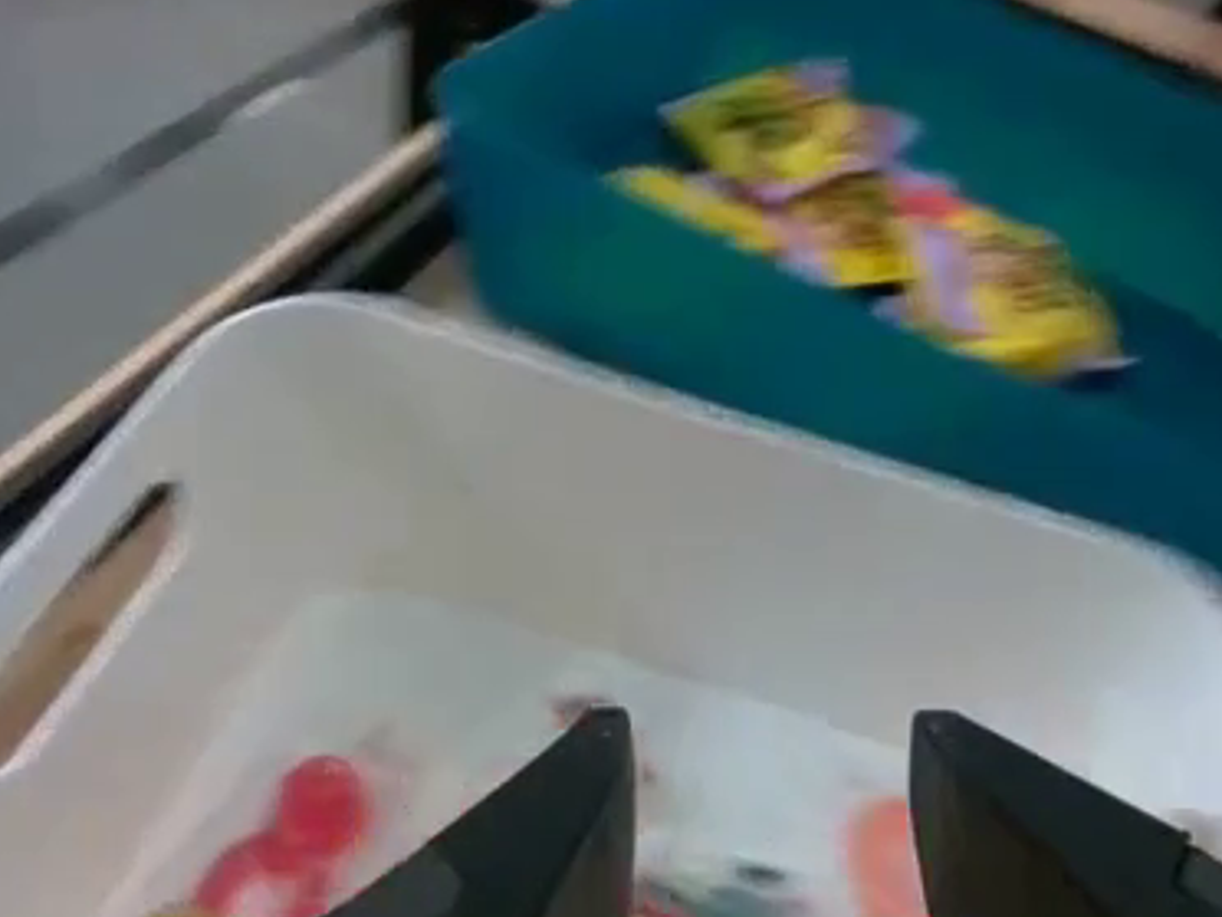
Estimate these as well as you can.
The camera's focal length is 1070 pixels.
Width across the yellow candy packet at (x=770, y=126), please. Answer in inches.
The width across the yellow candy packet at (x=770, y=126) works out to 2.2 in.
